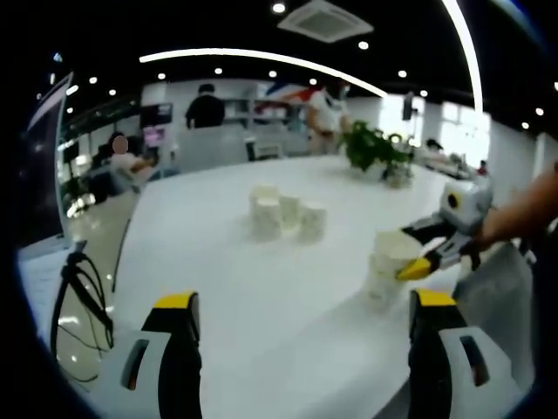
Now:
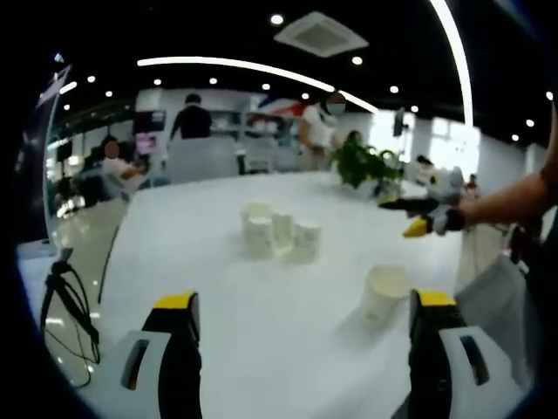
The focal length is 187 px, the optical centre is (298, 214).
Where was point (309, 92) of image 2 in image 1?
[317, 77]
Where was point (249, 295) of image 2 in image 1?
[256, 275]
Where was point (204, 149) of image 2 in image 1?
[212, 138]
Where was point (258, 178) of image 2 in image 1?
[268, 163]
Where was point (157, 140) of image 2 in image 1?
[165, 132]
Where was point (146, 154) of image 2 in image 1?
[155, 146]
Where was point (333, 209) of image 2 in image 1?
[341, 191]
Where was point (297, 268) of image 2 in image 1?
[304, 249]
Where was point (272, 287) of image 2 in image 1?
[278, 267]
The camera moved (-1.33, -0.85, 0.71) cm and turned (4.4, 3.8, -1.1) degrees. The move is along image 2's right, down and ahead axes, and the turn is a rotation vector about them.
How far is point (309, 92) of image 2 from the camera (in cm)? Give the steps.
Same point in image 1: (317, 77)
Lens distortion: too large to triangulate
Depth ~ 555.6 cm
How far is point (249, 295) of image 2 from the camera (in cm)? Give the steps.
Same point in image 1: (256, 275)
Lens distortion: too large to triangulate
Depth ~ 29.3 cm
